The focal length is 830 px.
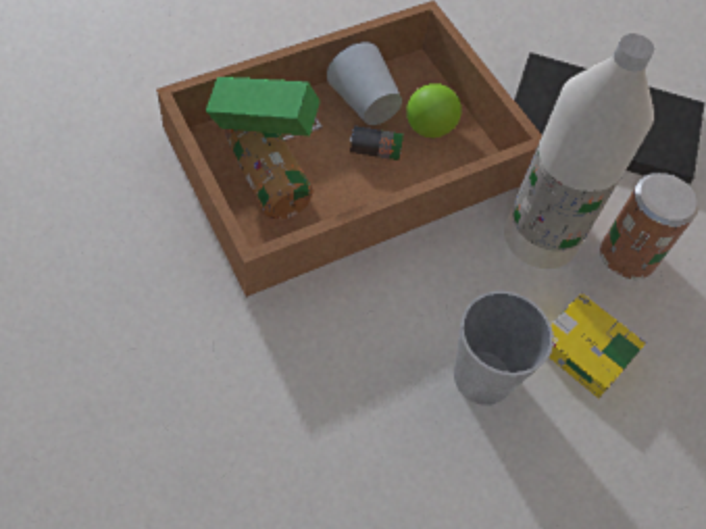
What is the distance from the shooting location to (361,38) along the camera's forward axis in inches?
41.11

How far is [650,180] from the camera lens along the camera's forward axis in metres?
0.888

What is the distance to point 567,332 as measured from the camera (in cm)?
89.7

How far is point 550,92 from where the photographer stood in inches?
42.30

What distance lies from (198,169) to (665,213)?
49.4 centimetres

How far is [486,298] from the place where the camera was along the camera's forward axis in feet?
2.694

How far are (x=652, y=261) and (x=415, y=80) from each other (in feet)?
1.248

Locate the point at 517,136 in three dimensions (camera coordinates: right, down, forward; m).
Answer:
(0.195, -0.152, 0.992)

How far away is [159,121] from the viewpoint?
1.031 m

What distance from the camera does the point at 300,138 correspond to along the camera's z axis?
1.031 metres

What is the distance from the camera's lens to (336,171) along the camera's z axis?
3.312 ft

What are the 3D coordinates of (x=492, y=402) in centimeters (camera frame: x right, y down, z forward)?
(14.2, 14.1, 87.2)

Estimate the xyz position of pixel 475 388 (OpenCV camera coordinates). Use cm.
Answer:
(12.1, 12.2, 83.9)

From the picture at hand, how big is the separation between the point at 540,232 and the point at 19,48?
71.0 centimetres

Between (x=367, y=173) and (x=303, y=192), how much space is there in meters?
0.111

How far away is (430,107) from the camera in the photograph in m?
0.994
